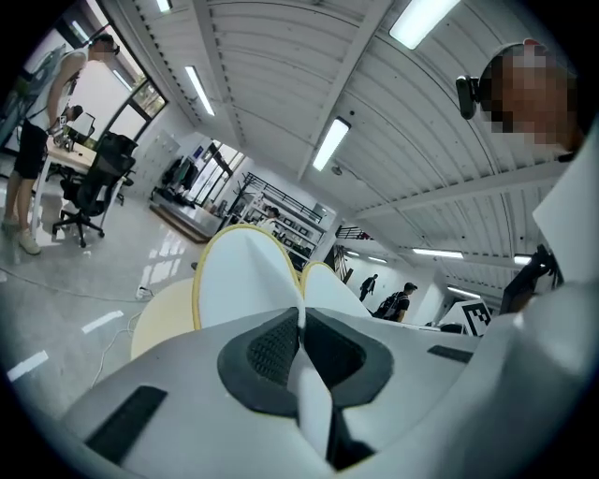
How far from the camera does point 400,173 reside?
203.8 cm

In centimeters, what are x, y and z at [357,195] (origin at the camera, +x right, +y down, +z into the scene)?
(148.6, -118.4, 352.3)

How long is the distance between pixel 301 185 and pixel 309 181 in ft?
0.869

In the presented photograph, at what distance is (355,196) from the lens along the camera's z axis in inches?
143.90

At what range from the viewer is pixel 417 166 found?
1.671 meters

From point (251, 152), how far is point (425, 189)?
15.210 ft

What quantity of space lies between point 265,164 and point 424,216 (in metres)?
4.518

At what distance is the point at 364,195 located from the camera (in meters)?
3.347

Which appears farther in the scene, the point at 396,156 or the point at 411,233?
the point at 411,233

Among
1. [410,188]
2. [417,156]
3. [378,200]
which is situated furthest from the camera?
[378,200]

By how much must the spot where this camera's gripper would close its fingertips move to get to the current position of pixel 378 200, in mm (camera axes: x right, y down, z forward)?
(1869, -1033, 3052)

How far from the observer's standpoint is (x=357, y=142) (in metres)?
2.008

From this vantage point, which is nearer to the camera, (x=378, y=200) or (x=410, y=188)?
(x=410, y=188)

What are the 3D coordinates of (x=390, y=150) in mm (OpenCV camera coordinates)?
(1365, -1394, 1753)

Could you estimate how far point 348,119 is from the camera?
65.33 inches

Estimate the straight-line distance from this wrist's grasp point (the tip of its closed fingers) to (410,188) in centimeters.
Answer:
306.4

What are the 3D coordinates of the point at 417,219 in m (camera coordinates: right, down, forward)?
(2.735, -0.501, 2.785)

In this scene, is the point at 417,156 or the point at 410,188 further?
the point at 410,188

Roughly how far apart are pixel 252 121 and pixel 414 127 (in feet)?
10.775

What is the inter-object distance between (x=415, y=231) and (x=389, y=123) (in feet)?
9.500

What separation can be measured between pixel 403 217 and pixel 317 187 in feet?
8.513

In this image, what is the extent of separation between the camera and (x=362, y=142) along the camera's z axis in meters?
1.943

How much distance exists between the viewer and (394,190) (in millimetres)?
2503

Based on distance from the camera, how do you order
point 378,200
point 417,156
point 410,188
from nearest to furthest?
point 417,156, point 410,188, point 378,200

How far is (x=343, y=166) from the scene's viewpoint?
277.7 centimetres
